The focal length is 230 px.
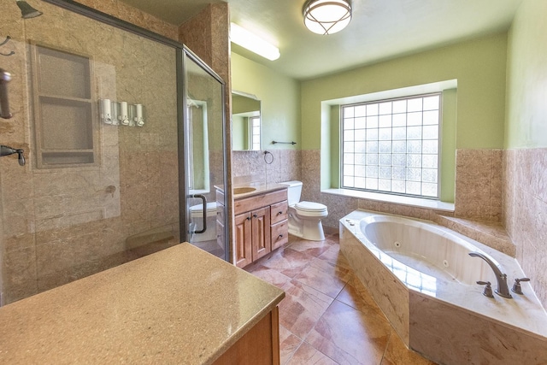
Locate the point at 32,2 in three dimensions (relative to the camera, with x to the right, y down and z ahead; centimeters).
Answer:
(-121, -91, 115)

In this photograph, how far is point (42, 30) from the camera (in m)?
1.31

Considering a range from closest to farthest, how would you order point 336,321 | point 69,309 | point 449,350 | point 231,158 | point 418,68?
1. point 69,309
2. point 449,350
3. point 336,321
4. point 231,158
5. point 418,68

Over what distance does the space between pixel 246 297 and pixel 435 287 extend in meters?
1.35

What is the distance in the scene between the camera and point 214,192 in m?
1.99

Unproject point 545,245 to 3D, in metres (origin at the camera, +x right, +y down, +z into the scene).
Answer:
(1.50, 0.35, 1.26)

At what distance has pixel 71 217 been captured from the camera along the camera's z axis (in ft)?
4.77

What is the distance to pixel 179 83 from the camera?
148cm

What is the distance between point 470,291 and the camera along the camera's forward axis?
1.40m

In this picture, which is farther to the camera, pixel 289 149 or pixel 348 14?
pixel 289 149

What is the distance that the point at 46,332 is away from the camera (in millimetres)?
585

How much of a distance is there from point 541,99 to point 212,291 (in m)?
2.11

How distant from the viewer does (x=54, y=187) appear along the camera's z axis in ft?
4.58

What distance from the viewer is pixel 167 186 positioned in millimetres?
1709

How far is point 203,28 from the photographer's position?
6.49 feet

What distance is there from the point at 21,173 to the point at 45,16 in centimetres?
89

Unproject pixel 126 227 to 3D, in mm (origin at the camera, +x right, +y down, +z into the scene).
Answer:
(-1076, 333, 1679)

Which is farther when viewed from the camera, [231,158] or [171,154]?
[231,158]

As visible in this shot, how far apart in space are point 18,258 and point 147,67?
142 centimetres

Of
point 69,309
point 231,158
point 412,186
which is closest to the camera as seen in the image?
point 69,309

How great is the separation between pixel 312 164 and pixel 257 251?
72.6 inches

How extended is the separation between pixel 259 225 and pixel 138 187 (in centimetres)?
121
